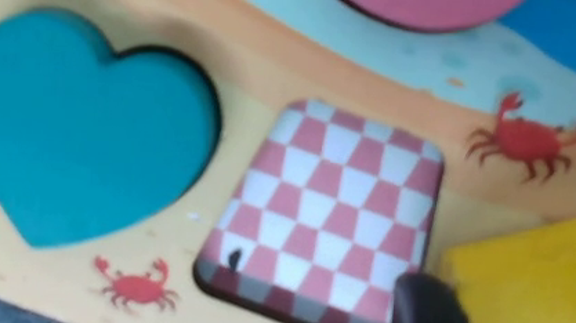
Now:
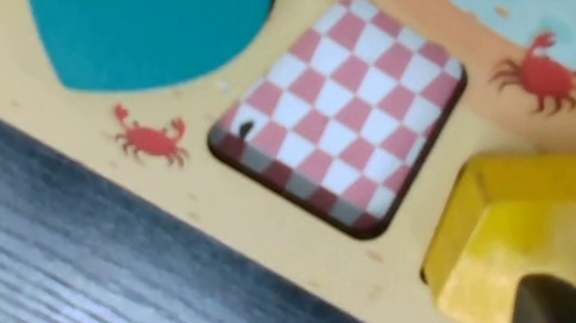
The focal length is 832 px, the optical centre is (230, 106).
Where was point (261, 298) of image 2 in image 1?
out of view
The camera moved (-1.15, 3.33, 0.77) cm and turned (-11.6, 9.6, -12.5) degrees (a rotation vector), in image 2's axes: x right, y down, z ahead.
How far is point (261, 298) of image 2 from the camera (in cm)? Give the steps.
Same point in image 1: out of view, so can't triangulate
Depth by eye ≈ 15.1 cm
